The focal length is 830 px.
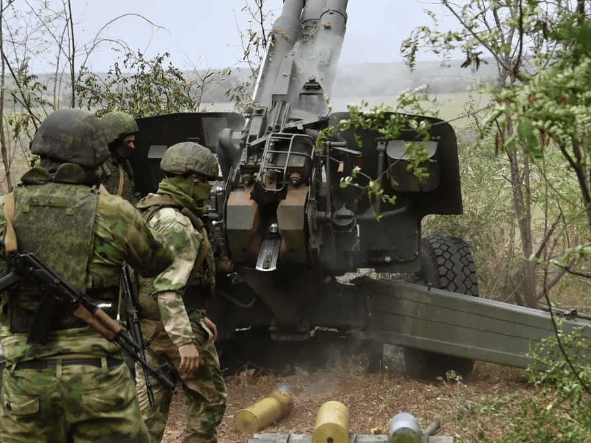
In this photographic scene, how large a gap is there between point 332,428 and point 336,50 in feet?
12.4

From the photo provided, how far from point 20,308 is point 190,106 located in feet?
18.7

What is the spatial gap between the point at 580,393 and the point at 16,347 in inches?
92.5

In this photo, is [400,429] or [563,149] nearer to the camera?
[563,149]

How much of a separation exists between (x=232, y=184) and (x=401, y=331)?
1.76m

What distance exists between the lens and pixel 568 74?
2.48 metres

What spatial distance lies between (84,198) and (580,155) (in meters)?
1.79

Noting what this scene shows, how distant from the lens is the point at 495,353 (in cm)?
614

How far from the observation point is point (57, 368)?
3.07 metres

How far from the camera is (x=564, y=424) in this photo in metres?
3.64

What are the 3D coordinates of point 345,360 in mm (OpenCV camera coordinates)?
(418, 1163, 6970)

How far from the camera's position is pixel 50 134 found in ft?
10.5

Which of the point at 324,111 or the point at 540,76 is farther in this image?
the point at 324,111

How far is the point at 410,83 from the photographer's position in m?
6.74

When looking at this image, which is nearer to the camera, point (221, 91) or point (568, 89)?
point (568, 89)

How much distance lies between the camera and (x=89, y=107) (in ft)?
27.4

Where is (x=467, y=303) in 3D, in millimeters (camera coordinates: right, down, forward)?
(1280, 612, 6163)

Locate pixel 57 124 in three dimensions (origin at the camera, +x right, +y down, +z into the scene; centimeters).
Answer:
(-90, -37, 320)

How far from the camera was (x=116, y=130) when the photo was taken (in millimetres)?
4986

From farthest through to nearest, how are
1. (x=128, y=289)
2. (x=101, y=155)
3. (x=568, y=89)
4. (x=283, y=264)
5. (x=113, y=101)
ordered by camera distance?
1. (x=113, y=101)
2. (x=283, y=264)
3. (x=128, y=289)
4. (x=101, y=155)
5. (x=568, y=89)

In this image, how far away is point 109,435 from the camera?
3.10 m

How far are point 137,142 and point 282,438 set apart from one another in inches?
121

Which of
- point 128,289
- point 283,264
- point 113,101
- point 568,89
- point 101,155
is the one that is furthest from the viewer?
point 113,101
